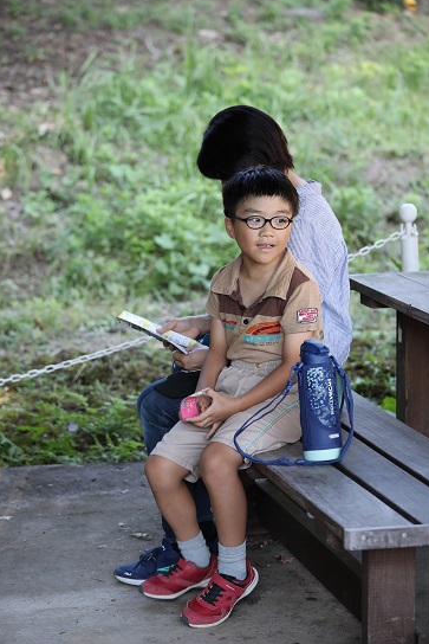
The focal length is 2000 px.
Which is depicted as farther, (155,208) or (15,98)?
(15,98)

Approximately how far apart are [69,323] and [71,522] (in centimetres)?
501

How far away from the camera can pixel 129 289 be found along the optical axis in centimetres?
1338

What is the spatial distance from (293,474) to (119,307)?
744 centimetres

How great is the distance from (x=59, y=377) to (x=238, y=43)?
8.38m

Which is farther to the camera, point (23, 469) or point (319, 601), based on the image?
point (23, 469)

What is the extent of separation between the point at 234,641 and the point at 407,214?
3.11 metres

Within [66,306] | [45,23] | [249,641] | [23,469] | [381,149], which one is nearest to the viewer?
[249,641]

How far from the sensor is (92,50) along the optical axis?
18.0 m

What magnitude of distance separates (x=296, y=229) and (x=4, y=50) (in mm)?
12126

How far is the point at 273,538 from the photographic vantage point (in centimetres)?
709

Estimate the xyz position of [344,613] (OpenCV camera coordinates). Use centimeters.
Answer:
(39, 87, 595)

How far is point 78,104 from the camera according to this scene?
16.4 m

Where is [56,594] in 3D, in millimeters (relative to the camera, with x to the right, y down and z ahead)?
(-495, 852, 6264)

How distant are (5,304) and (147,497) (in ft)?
18.0

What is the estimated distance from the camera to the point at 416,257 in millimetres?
8515

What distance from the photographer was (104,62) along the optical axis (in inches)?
694

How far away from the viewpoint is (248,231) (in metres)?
5.91

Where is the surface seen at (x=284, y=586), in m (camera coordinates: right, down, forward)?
(0.22, 0.83, 6.33)

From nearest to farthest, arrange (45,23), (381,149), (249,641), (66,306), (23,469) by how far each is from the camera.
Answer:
(249,641) → (23,469) → (66,306) → (381,149) → (45,23)

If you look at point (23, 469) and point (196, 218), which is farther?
point (196, 218)

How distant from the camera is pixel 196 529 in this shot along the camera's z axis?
6112 mm

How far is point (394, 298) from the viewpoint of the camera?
687cm
